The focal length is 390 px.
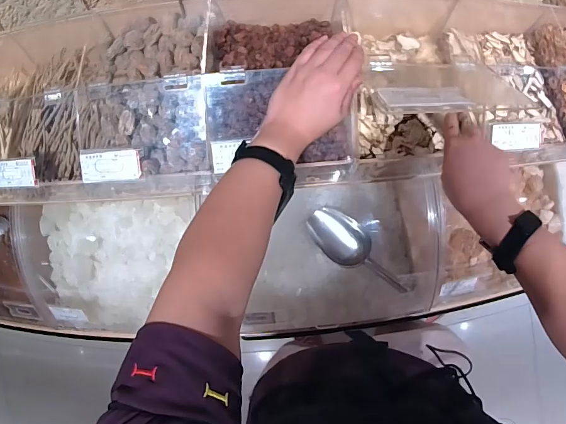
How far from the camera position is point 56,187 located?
1.892ft

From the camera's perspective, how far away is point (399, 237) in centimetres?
83.1

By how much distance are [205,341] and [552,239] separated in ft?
1.069

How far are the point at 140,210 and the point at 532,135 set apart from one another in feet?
2.341

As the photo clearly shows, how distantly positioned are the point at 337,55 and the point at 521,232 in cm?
28.7

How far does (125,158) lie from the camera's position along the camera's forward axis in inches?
19.02

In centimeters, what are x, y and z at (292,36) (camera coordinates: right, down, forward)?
(0.6, -26.3, 54.5)

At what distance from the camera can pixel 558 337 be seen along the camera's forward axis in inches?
11.89

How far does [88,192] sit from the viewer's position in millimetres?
576

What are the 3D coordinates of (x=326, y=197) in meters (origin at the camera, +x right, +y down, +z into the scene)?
(0.094, -0.030, 0.833)

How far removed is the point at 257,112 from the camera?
529 mm

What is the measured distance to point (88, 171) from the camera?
0.484 m

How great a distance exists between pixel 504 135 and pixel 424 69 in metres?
0.173

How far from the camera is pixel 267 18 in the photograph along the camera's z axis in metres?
0.554

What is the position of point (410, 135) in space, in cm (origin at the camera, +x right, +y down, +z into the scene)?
(18.8, -11.3, 54.6)

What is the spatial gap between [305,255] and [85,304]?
18.87 inches

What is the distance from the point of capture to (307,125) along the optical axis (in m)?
0.433
